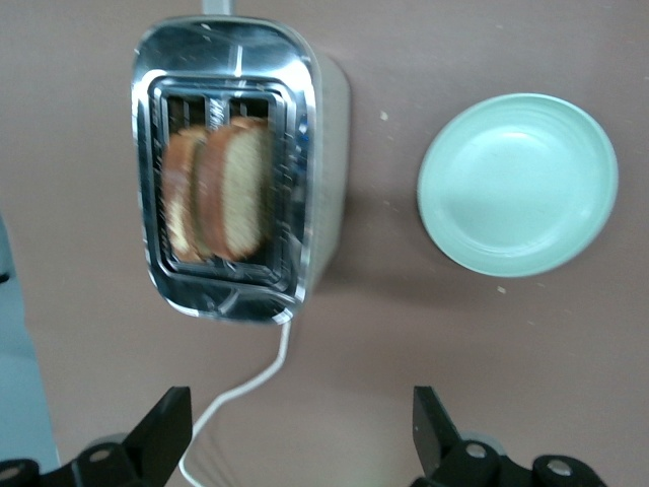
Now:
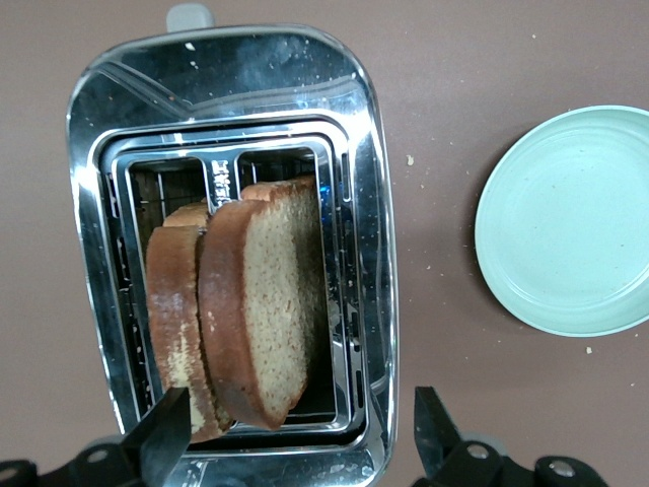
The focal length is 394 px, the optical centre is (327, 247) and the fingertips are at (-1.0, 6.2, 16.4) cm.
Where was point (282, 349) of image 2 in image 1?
[241, 217]
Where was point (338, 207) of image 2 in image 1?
[285, 139]
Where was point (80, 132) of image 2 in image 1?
[141, 70]
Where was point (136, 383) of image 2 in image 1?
[158, 228]
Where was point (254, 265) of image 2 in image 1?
[230, 162]
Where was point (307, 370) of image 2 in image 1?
[258, 240]
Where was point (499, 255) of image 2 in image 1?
[440, 201]
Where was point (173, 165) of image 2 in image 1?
[194, 98]
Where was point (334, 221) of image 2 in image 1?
[281, 147]
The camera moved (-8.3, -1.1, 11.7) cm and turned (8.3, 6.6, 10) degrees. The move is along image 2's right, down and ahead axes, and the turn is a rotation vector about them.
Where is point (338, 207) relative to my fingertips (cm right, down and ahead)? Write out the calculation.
Same point in image 1: (285, 139)
Lens distortion: small
With the camera's turn undone = (285, 139) rotated by (-8.3, -6.6, -10) degrees = (227, 209)
Shift in x = 227 - 338 = -111 px
Pixels from centre = 227 - 327 = -100 px
Depth = (focal length · move right - pixels from centre · move ahead) / shift = (394 · (-8.3) - (-100) · 11.7) / (-111) = (-3270.2 - (-1170)) / (-111) = -2100.2 / (-111) = 18.9 cm
Right of the camera = (x - centre x) · depth / focal length = (338 - 327) · 18.9 / 394 = 0.5 cm
Down from the camera = (y - centre y) · depth / focal length = (207 - 247) · 18.9 / 394 = -1.9 cm
From the fingertips = (right, down, depth) - fingertips = (0.5, -1.9, 18.9) - (-1.0, 6.2, 16.4) = (1.5, -8.1, 2.5) cm
Between the fingers? no
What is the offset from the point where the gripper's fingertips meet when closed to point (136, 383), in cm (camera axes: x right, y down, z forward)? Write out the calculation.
Same point in image 1: (158, 228)
Lens distortion: small
With the camera's turn undone = (158, 228) rotated by (-8.3, -6.6, -10) degrees = (104, 321)
Shift in y = 321 - 383 = -62 px
Pixels from centre = 321 - 247 = 74 px
Depth = (focal length · move down - pixels from centre · move ahead) / shift = (394 · (-1.1) - 74 · 11.7) / (-62) = (-433.4 - 865.8) / (-62) = -1299.2 / (-62) = 21.0 cm
Right of the camera = (x - centre x) · depth / focal length = (136 - 327) · 21.0 / 394 = -10.2 cm
Down from the camera = (y - centre y) · depth / focal length = (383 - 247) · 21.0 / 394 = 7.2 cm
From the fingertips = (right, down, depth) - fingertips = (-10.2, 7.2, 21.0) - (-1.0, 6.2, 16.4) = (-9.2, 1.0, 4.6) cm
Between the fingers? no
